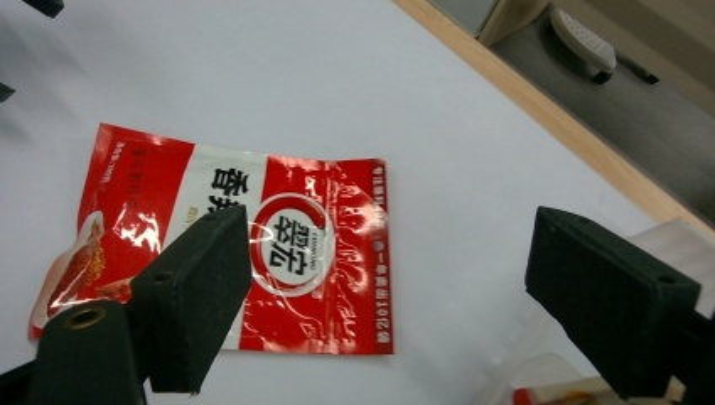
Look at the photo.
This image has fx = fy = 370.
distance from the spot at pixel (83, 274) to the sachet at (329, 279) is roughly 153 mm
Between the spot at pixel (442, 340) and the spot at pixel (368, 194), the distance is 124 mm.
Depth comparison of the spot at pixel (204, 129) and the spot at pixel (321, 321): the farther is the spot at pixel (204, 129).
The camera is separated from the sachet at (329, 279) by 265 mm.
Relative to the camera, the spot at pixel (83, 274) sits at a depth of 220 mm.
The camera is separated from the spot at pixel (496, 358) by 270 mm.
